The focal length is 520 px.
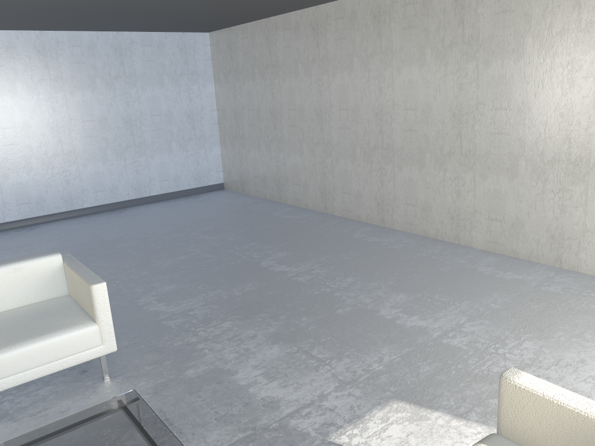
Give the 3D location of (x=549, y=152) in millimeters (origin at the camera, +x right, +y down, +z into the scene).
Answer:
(2053, -576, 4201)

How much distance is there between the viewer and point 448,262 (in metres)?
4.62

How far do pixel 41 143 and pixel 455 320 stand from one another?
587cm

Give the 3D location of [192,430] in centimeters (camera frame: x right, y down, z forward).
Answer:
(-52, 102, 254)

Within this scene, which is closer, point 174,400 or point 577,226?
point 174,400

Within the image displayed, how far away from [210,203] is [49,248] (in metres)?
2.44

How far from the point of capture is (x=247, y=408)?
106 inches

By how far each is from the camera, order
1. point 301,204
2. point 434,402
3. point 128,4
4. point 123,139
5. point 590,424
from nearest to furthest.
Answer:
point 590,424
point 434,402
point 128,4
point 301,204
point 123,139

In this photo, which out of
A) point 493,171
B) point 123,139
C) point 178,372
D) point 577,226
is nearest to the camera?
point 178,372

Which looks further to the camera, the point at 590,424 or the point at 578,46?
the point at 578,46

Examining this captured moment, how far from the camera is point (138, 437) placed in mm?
2217

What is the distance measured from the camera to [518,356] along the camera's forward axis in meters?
3.01

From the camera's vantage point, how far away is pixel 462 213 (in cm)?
500

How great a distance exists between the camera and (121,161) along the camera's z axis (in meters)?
7.57

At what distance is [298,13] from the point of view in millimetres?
6283

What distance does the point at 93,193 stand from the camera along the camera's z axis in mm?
7401

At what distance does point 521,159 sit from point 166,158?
5.35 m

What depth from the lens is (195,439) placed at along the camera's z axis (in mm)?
2475

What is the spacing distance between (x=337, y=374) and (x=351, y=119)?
12.0 ft

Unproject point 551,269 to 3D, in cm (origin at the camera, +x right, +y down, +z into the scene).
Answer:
(212, 39, 431)

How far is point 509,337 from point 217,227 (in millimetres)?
3866

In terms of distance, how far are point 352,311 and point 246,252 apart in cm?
181

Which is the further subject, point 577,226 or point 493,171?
point 493,171
